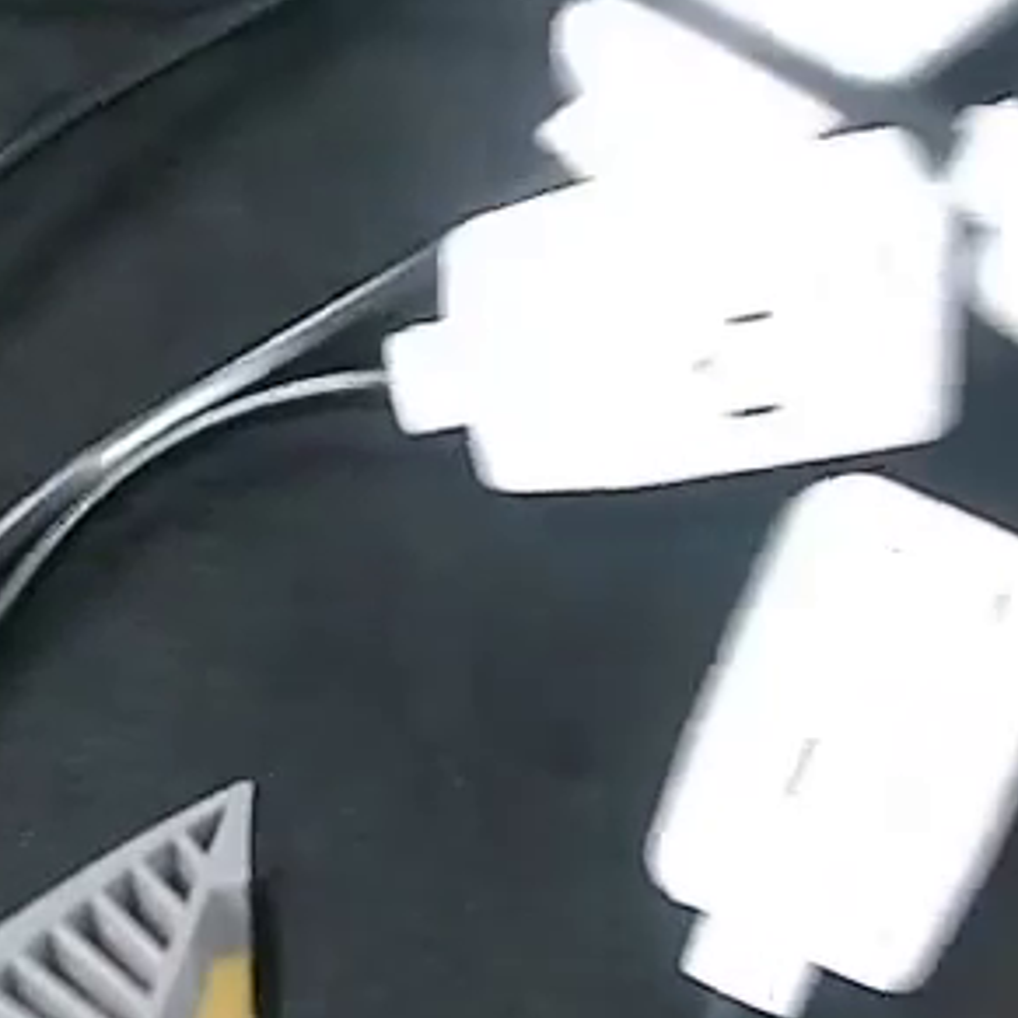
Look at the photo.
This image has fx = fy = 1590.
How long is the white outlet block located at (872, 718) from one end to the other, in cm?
6.2 centimetres

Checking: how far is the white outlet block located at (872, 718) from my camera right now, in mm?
183 millimetres

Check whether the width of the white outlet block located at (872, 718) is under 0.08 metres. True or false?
true

